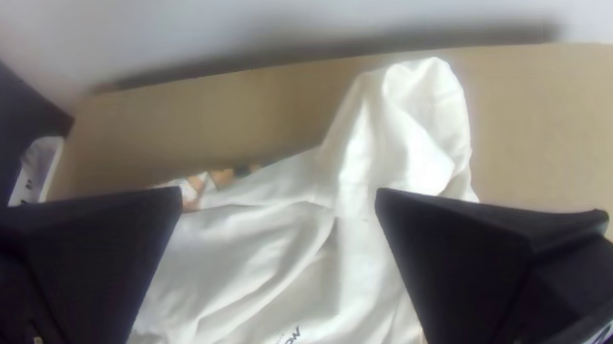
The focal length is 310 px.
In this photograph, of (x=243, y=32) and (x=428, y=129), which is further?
(x=243, y=32)

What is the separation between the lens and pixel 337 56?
583 millimetres

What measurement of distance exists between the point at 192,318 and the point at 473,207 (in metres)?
0.353

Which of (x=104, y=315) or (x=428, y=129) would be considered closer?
(x=104, y=315)

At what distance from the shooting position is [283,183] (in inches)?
14.20

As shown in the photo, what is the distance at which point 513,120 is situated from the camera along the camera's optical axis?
0.977 feet

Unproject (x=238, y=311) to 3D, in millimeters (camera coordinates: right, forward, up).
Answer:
(-71, 319, -159)

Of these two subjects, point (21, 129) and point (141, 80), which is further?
point (21, 129)

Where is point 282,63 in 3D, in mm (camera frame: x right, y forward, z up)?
(-49, 632, 229)

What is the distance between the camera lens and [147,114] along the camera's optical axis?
1.824ft

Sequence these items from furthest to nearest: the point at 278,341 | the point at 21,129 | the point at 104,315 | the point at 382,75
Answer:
the point at 21,129
the point at 278,341
the point at 382,75
the point at 104,315

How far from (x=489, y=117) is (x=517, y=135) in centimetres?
4.1

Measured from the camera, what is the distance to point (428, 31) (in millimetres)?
478

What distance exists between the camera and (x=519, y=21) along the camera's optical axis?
1.316ft

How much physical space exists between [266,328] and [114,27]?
28.62 inches

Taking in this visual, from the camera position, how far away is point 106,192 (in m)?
0.509

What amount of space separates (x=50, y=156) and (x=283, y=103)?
830 millimetres

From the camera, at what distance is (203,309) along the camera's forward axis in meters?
0.326

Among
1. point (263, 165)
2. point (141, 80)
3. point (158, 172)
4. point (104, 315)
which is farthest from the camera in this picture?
point (141, 80)

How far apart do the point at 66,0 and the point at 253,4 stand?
0.515m

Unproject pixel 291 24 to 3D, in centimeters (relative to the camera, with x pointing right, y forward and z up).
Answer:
(-2.6, 52.4, 26.8)

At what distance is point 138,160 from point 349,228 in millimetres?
399

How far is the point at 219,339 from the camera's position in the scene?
30.3 cm
